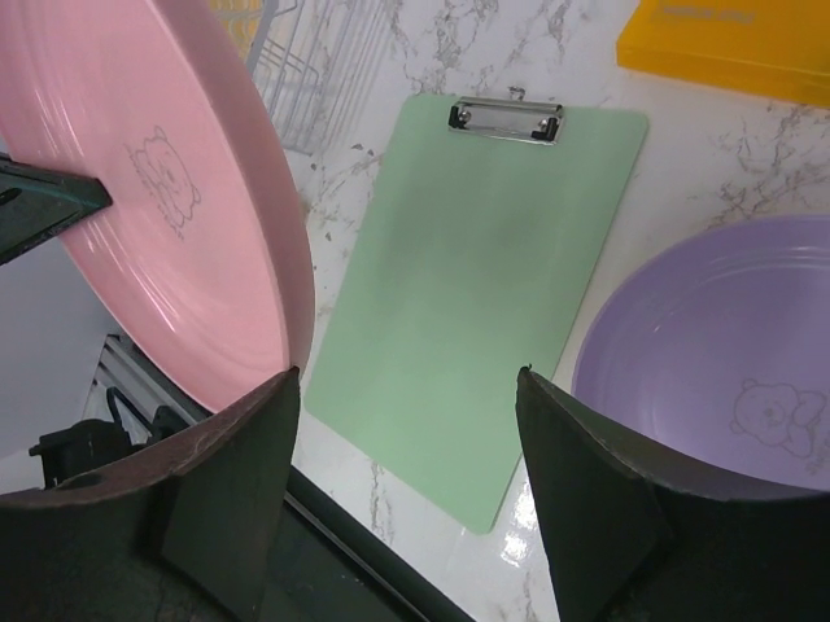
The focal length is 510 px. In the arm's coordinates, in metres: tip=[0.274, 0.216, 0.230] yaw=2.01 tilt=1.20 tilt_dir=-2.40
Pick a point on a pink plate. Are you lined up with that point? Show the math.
Pink plate: pixel (170, 196)
Spot straight below the gripper: (614, 406)
Offset right in the picture ≈ -0.098 m
Offset up in the picture ≈ 0.077 m
Picture right, in the arm's axes = (cos(yaw), sin(yaw)) = (cos(2.01), sin(2.01)) = (-0.425, 0.905)
Picture up, in the arm's axes = (-sin(yaw), cos(yaw)) = (-0.905, -0.425)
Move = offset right × picture right + offset up × picture up = -0.098 × (-0.425, 0.905) + 0.077 × (-0.905, -0.425) = (-0.028, -0.121) m
Target = tip + move = (0.274, 0.216) + (-0.028, -0.121) = (0.246, 0.095) m
Distance to move = √((-0.028)² + (-0.121)²) = 0.124 m
Lined up (within 0.02 m)? 0.124 ≥ 0.02, so no
